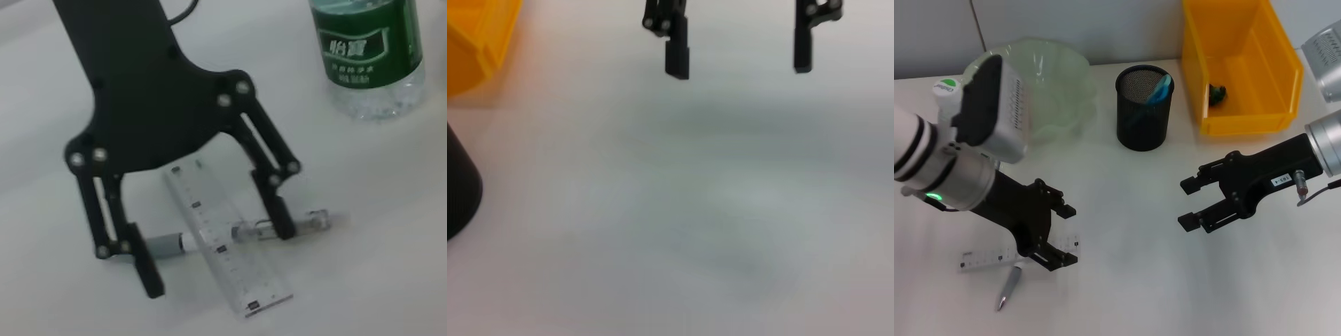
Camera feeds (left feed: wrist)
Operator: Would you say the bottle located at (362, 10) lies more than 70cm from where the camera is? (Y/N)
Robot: N
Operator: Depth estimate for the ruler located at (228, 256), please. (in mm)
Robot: 389mm
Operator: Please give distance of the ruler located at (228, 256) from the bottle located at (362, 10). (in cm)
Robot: 15.4cm
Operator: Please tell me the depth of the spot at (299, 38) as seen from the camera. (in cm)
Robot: 54.4cm
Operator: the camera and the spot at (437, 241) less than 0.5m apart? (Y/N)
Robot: Y
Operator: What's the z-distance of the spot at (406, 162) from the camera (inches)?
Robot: 16.1in
